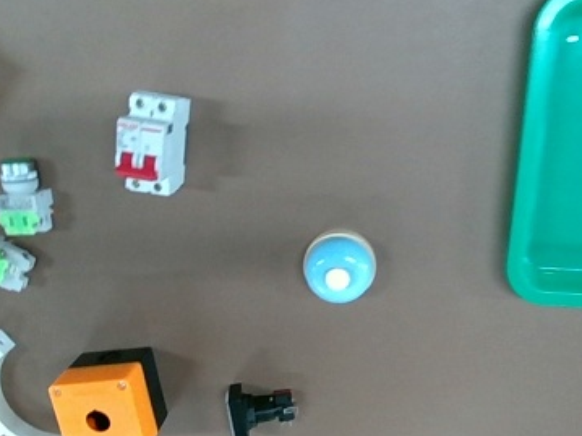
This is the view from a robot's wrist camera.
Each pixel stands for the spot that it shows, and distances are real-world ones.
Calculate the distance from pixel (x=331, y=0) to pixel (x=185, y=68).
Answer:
13.4 cm
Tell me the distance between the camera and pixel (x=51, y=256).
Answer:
60.8 cm
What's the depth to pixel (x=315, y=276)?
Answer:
54.2 cm
